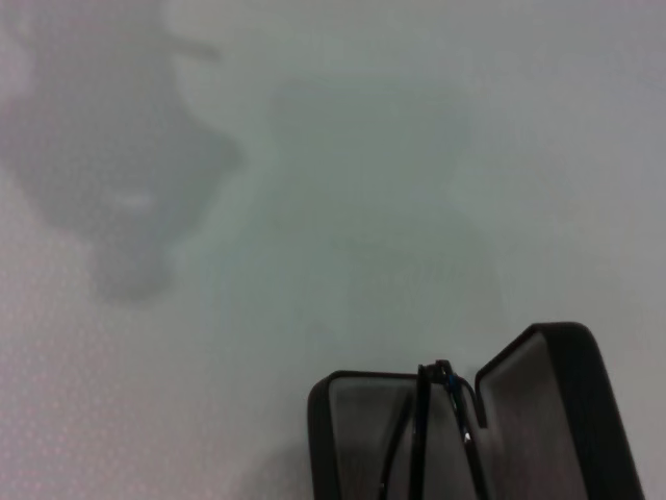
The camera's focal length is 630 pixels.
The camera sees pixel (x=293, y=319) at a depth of 21.4 centimetres.
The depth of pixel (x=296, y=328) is 21.3 centimetres.
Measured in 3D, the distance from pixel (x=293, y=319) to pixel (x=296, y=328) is 0.3 centimetres.
